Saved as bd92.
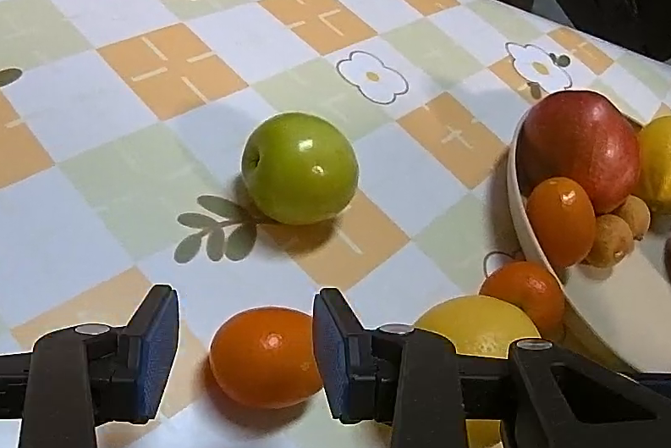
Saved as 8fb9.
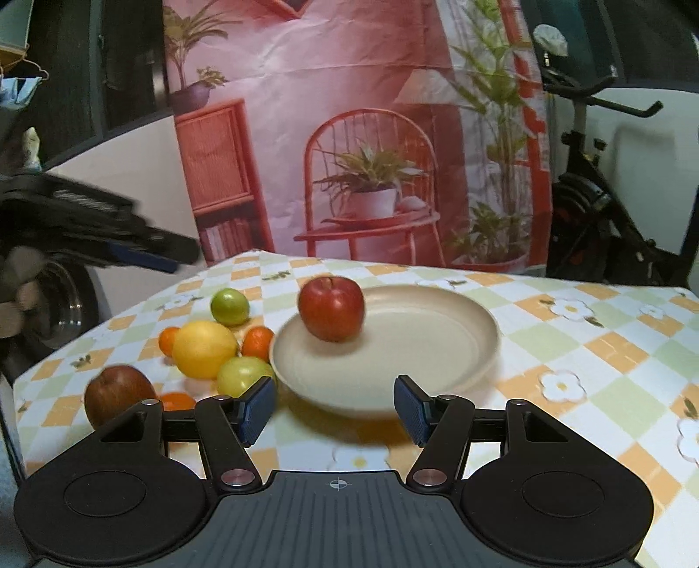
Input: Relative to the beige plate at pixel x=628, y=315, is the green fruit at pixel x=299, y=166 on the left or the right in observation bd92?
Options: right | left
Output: left
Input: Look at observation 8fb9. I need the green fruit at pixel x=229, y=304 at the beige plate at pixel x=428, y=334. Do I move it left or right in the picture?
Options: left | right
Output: right
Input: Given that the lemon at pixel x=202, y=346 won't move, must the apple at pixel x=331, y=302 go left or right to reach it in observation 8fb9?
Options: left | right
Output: left
